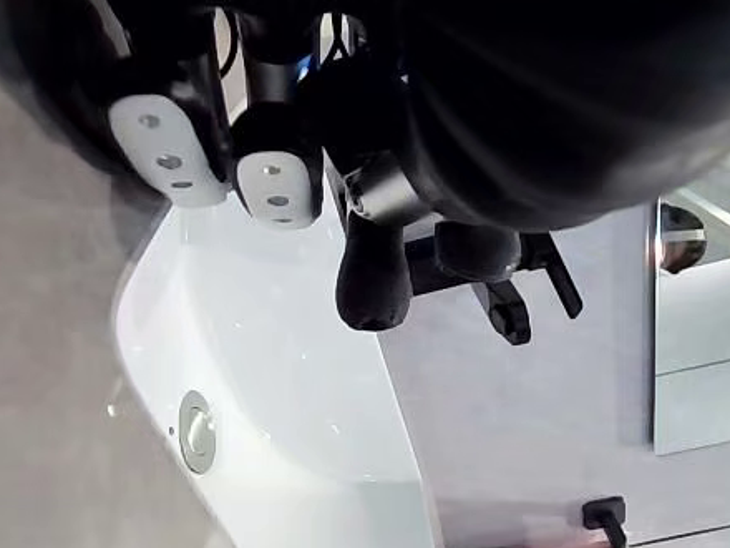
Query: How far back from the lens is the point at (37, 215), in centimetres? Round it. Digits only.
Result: 8
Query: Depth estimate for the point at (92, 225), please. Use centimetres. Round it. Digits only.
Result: 9
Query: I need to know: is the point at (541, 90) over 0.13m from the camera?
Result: Nope.
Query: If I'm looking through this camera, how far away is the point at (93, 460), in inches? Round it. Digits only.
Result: 4
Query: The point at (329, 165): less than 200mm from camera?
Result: Yep.
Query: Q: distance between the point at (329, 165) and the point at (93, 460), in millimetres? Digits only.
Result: 91
